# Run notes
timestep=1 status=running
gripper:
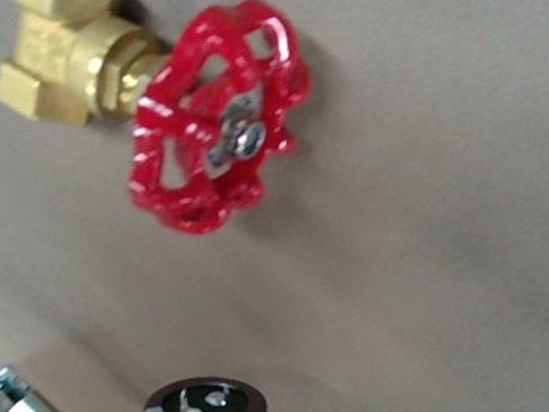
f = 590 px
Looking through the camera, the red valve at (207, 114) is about 11 centimeters away.
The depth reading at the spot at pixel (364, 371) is 17 centimeters.
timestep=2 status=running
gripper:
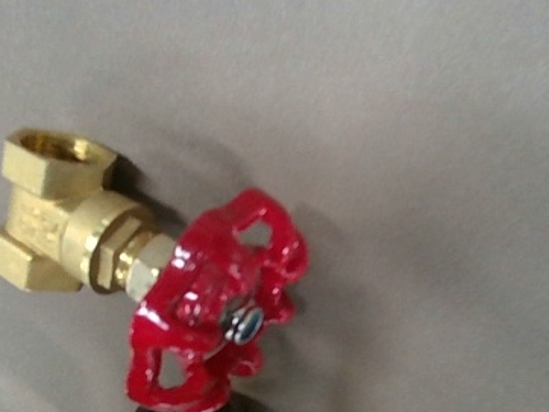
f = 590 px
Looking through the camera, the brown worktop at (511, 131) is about 13 centimeters away.
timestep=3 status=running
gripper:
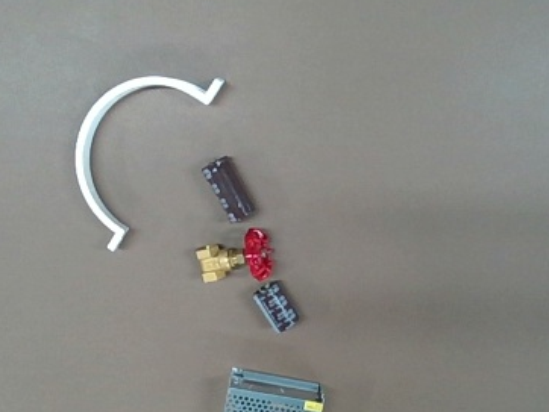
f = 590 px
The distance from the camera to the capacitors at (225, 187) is 58 centimeters.
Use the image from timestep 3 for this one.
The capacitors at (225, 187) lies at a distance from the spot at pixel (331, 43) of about 17 centimeters.
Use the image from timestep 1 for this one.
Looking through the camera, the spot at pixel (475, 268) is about 15 centimeters away.
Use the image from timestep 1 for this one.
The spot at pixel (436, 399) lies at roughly 17 centimeters from the camera.
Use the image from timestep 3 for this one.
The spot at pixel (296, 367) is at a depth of 62 centimeters.
